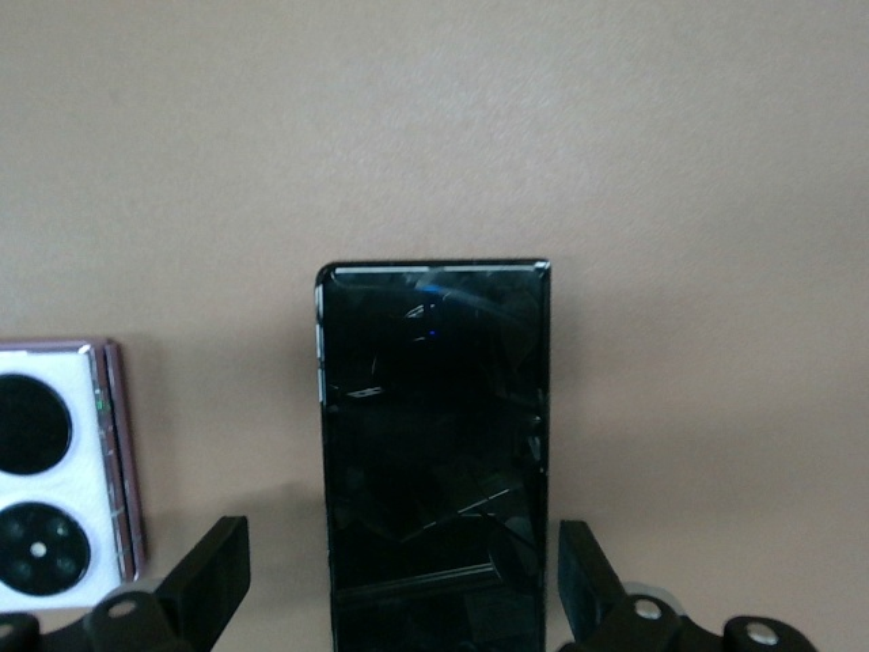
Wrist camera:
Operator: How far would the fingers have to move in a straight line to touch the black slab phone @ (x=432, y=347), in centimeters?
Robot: Looks like 5.9 centimeters.
